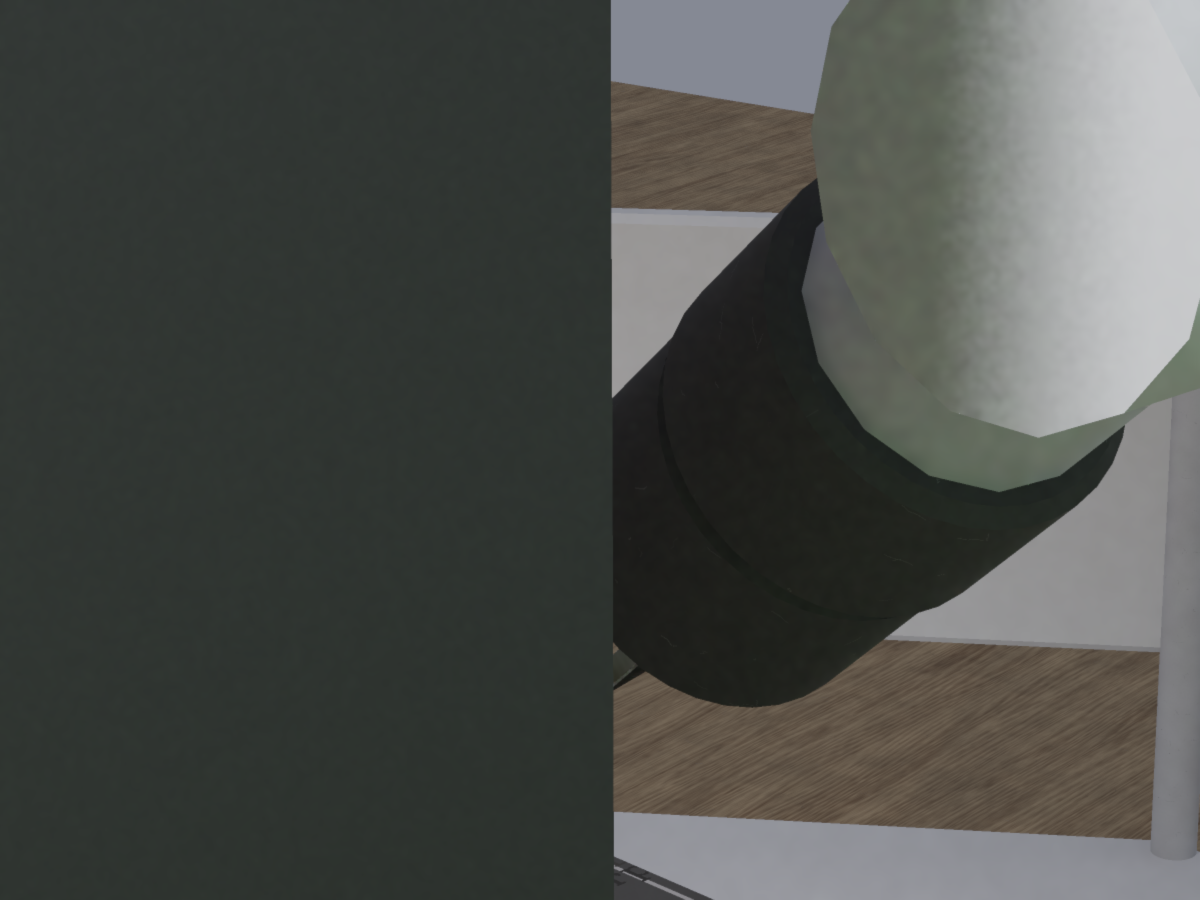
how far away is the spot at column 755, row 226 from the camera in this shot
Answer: roughly 2.07 m
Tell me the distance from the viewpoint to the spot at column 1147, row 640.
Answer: roughly 2.12 m
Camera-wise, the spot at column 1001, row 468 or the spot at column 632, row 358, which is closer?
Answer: the spot at column 1001, row 468
